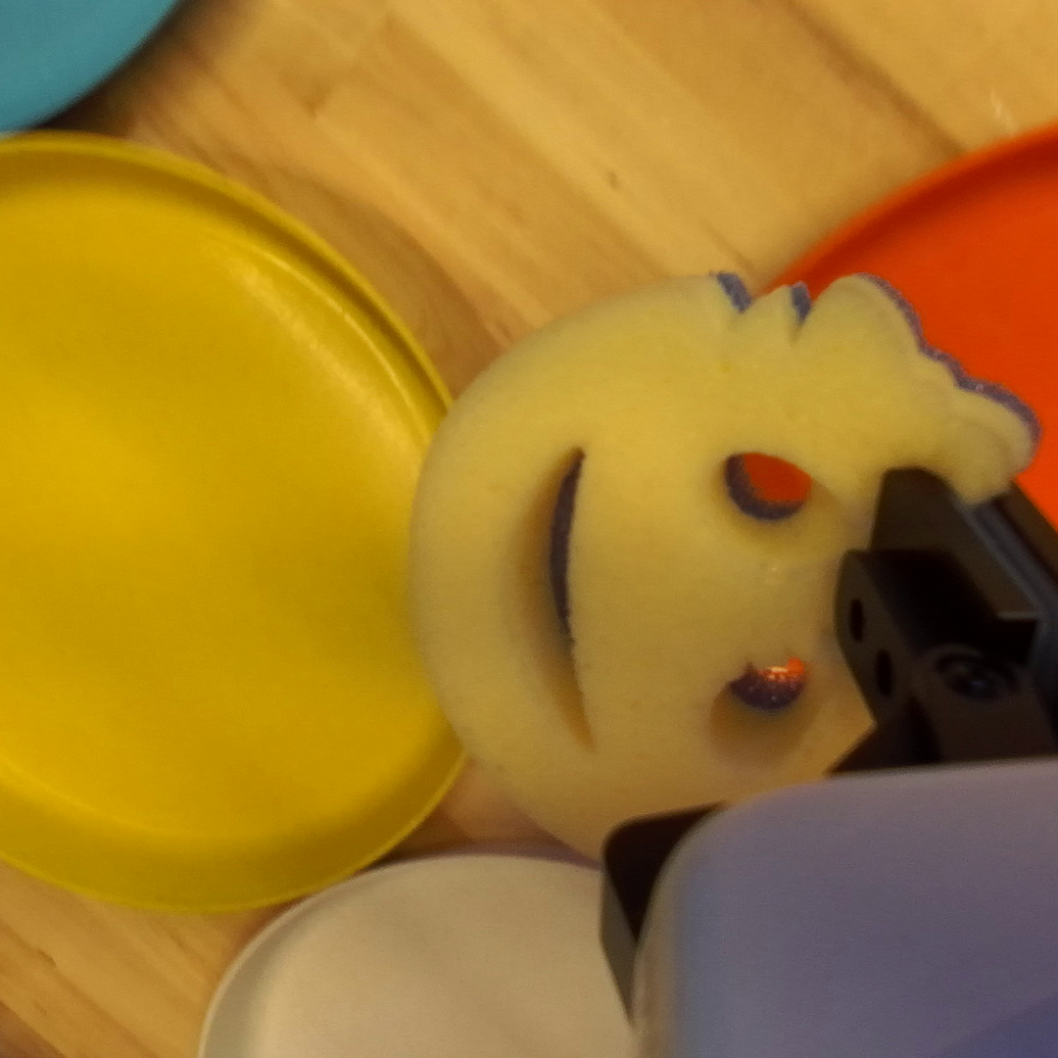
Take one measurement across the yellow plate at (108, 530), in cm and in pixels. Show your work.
True size ≈ 24.4 cm
Edge pixels: (87, 136), (110, 901)
Size in pixels = sqrt((110 - 87)^2 + (901 - 136)^2) = 765 px
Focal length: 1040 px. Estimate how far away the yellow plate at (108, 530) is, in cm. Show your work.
Depth = focal length * true size / size in pixels = 1040 * 24.4 / 765 = 33.2 cm
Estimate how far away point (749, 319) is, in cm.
14.9
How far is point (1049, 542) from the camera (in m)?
0.129
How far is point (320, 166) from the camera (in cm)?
28.4
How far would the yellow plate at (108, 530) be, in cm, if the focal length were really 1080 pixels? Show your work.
Depth = focal length * true size / size in pixels = 1080 * 24.4 / 765 = 34.4 cm
